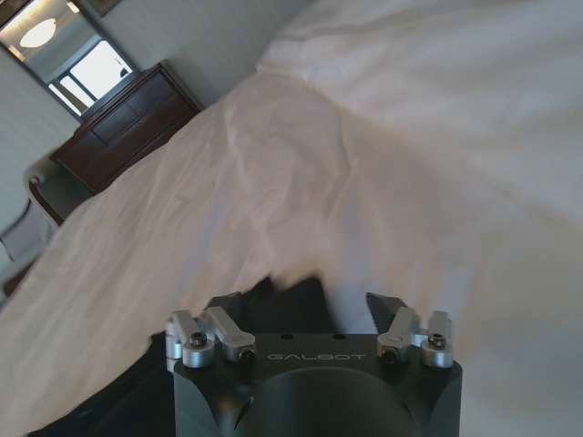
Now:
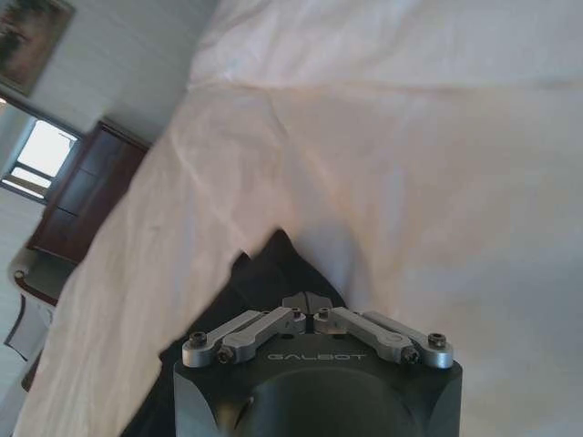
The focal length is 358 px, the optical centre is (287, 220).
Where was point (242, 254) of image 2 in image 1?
[267, 278]
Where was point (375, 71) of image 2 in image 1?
[473, 153]
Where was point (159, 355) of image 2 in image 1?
[151, 336]
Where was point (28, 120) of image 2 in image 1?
[92, 37]
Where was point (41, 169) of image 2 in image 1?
[88, 88]
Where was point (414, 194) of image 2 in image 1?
[476, 305]
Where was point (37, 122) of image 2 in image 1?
[101, 42]
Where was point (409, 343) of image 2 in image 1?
on the gripper
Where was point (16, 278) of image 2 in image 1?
[31, 183]
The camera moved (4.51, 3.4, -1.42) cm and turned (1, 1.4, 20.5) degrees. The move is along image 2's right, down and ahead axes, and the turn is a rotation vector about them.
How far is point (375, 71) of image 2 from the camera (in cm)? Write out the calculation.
Same point in image 1: (473, 153)
Lens distortion: small
Without the rotation = (473, 153) rotated by (-1, -1.4, -20.5) degrees = (428, 102)
Disparity in x = 428 - 375 = 53 px
Pixels from centre = 428 - 287 = 141 px
Depth = (focal length * move right - pixels from centre * move ahead) / disparity = (358 * 4.51 - 141 * (-1.42)) / 53 = (1614.58 - (-200.22)) / 53 = 1814.8 / 53 = 34.2 cm
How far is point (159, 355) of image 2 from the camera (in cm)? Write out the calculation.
Same point in image 1: (151, 336)
Lens distortion: small
Without the rotation = (151, 336) rotated by (-1, -1.4, -20.5) degrees = (191, 386)
Disparity in x = 191 - 159 = 32 px
Pixels from centre = 191 - 287 = -96 px
Depth = (focal length * move right - pixels from centre * move ahead) / disparity = (358 * 4.51 - (-96) * (-1.42)) / 32 = (1614.58 - 136.32) / 32 = 1478.26 / 32 = 46.2 cm
